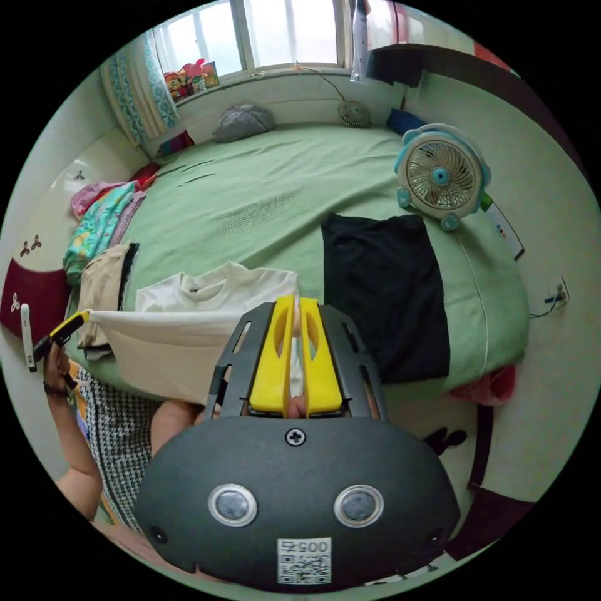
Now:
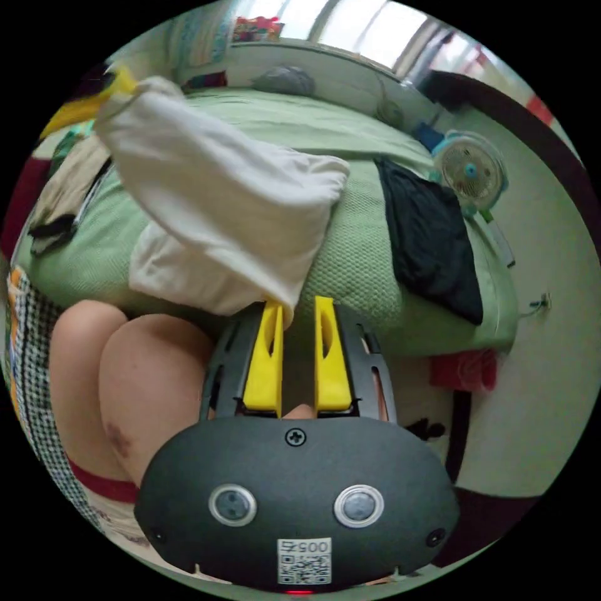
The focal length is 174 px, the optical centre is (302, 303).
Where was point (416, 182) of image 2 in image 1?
[365, 236]
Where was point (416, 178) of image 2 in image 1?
[367, 226]
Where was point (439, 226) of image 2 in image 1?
[391, 288]
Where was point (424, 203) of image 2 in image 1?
[373, 264]
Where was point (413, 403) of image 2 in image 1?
[429, 414]
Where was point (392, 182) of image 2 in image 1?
[332, 259]
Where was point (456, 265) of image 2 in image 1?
[406, 330]
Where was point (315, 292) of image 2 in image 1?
hidden
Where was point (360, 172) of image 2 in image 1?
[303, 257]
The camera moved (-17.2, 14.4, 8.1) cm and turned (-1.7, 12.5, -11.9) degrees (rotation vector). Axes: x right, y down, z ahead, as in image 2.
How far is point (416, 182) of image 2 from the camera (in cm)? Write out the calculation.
In image 1: (365, 236)
Lens distortion: too large to triangulate
Estimated depth: about 29.3 cm
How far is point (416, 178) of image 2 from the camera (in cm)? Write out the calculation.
In image 1: (367, 226)
Lens distortion: too large to triangulate
Estimated depth: about 30.5 cm
